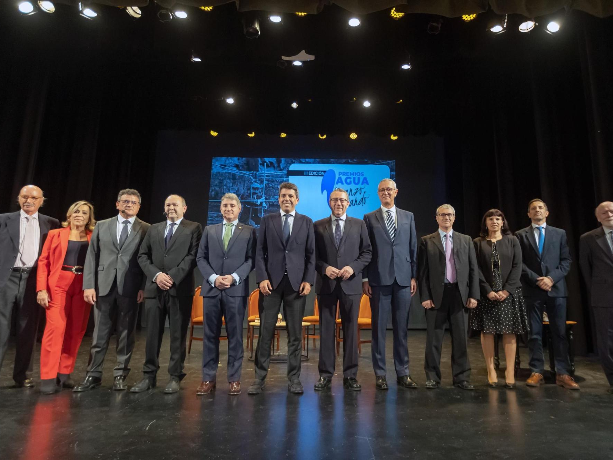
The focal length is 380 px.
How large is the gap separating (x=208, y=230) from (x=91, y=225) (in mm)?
1228

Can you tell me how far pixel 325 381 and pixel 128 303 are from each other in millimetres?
1810

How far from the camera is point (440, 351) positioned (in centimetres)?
329

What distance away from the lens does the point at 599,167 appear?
4.12 m

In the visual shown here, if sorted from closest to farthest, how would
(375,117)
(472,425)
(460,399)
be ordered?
(472,425)
(460,399)
(375,117)

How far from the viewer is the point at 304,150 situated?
323 inches

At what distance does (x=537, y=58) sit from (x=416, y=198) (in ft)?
11.0

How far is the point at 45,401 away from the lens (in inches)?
113

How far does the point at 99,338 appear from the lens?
10.8ft

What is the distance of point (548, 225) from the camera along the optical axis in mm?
3627

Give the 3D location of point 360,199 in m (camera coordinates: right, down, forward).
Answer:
(1.11, -0.63, 7.68)

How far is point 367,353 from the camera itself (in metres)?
5.24

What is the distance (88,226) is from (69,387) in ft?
4.57

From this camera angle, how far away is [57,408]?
2.71m

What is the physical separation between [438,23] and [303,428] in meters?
4.97

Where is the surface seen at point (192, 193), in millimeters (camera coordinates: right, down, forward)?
(-2425, -789, 8158)

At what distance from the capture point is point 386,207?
11.4 feet

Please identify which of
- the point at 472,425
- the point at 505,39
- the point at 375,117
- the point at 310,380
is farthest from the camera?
the point at 375,117

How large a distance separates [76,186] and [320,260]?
4.88 meters

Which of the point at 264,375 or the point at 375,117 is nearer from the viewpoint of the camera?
the point at 264,375

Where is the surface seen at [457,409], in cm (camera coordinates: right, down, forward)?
(109, 129, 269)

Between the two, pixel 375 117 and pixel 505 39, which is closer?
pixel 505 39
